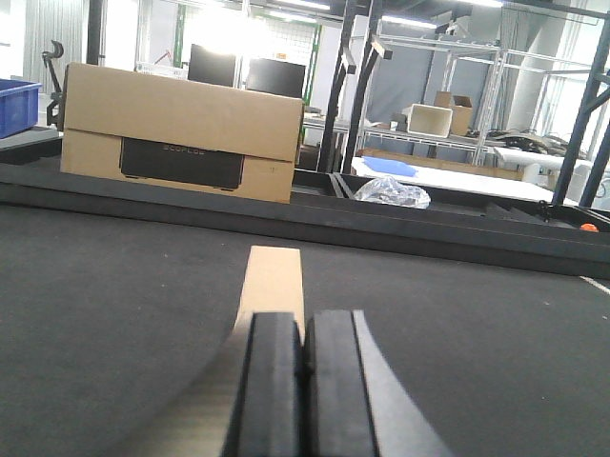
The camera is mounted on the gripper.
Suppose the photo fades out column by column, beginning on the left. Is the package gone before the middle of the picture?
yes
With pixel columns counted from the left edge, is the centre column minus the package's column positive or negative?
positive
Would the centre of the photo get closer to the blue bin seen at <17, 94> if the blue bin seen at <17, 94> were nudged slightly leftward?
no
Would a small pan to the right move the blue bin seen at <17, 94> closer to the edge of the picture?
yes
